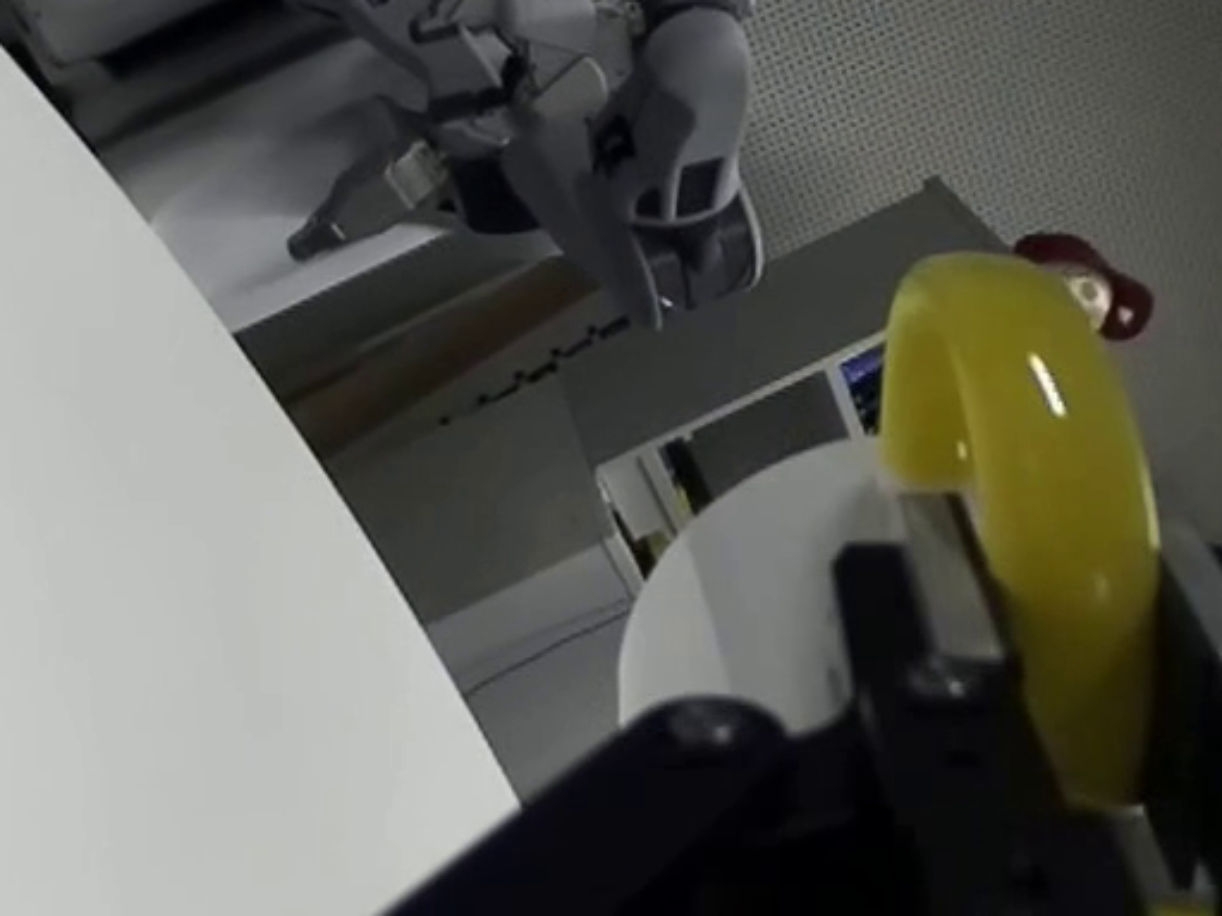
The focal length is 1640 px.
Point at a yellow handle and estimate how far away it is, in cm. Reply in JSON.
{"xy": [1051, 503], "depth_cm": 15.3}
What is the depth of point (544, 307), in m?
2.823
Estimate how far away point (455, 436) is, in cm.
267.2
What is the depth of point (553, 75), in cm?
117.8
